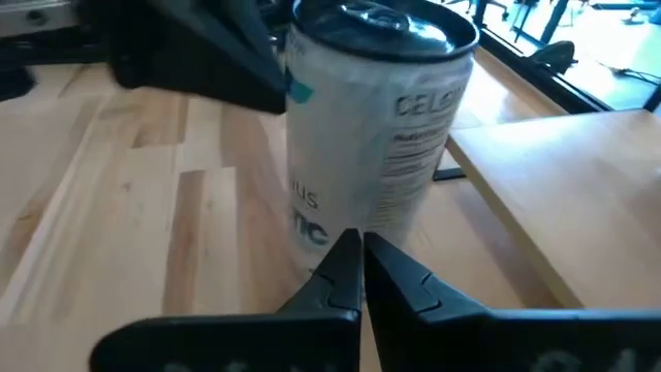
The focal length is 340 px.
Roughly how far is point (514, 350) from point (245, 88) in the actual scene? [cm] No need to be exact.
Approximately 12 cm
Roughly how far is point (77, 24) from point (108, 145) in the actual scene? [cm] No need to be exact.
Approximately 20 cm
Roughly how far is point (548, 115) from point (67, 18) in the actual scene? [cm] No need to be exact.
Approximately 41 cm
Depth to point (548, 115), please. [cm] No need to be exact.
Approximately 37 cm
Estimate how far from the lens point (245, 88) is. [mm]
Approximately 126 mm
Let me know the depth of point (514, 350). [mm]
Approximately 36 mm
